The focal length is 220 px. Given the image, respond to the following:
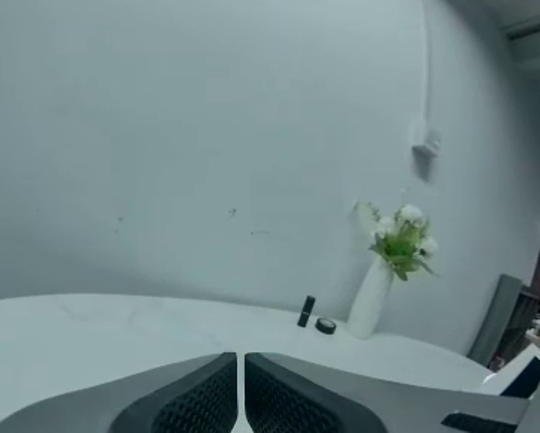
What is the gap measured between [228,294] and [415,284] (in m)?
0.67

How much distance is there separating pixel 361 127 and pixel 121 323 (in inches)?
28.82

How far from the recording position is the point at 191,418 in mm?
58

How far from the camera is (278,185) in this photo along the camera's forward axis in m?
0.54

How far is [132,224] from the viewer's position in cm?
43.8

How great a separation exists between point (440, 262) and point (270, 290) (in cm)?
70.4

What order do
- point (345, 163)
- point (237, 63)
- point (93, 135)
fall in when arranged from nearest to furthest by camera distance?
point (93, 135) < point (237, 63) < point (345, 163)

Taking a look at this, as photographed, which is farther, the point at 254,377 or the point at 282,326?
the point at 282,326

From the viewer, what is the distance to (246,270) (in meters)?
0.53

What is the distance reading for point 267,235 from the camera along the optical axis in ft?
1.78

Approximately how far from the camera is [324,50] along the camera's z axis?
1.830ft

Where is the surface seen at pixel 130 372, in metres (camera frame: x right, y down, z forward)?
(-0.179, 0.204, 0.217)

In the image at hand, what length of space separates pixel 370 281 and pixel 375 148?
36.9cm

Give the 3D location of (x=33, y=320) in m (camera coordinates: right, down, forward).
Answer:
(-0.363, 0.154, 0.210)

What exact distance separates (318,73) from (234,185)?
14.76 inches

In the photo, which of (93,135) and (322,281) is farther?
(322,281)

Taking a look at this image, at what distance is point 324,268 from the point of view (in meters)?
0.60

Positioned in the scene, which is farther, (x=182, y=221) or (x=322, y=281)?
(x=322, y=281)

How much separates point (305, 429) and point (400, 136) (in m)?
0.79

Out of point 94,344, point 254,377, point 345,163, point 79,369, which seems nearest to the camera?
point 254,377

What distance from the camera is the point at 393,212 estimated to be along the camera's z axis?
2.197 feet

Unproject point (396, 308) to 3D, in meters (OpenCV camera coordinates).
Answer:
(0.452, 0.309, 0.718)

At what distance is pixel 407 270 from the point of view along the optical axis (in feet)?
1.66
